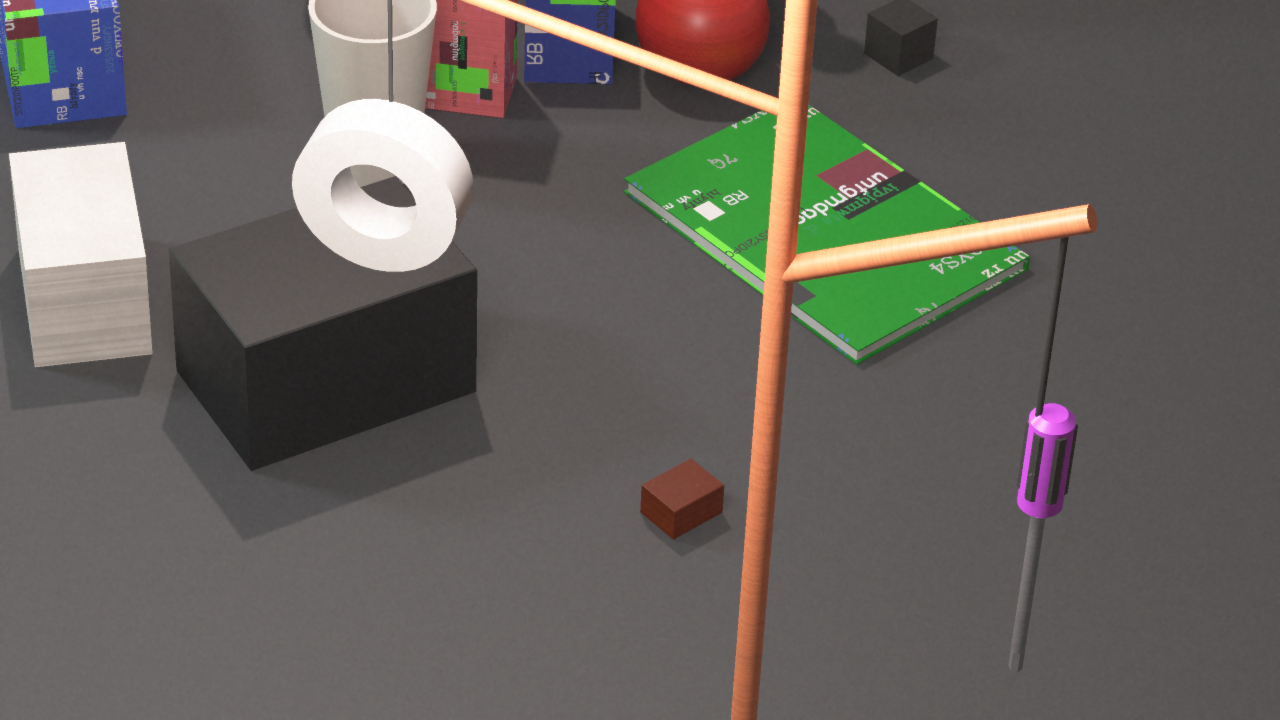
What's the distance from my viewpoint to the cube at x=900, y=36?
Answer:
1.93 metres.
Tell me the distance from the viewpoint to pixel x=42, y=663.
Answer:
1.58 metres.
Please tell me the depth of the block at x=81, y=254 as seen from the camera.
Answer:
1.70 metres.
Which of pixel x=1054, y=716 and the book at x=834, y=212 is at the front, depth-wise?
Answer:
Pixel x=1054, y=716.
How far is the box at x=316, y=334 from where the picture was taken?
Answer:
1.65 metres.
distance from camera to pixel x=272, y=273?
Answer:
1.67 metres.
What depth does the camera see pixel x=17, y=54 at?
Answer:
1.85 metres.
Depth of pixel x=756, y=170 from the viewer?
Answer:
1.86 metres.
